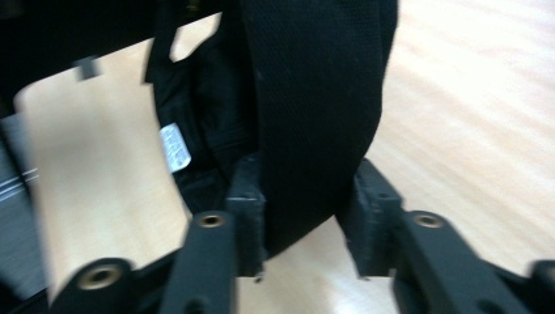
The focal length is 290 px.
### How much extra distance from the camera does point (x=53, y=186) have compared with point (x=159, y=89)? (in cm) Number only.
7.1

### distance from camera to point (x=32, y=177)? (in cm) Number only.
22.8

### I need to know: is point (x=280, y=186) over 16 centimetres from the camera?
no

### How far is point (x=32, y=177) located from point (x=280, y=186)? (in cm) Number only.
25.0

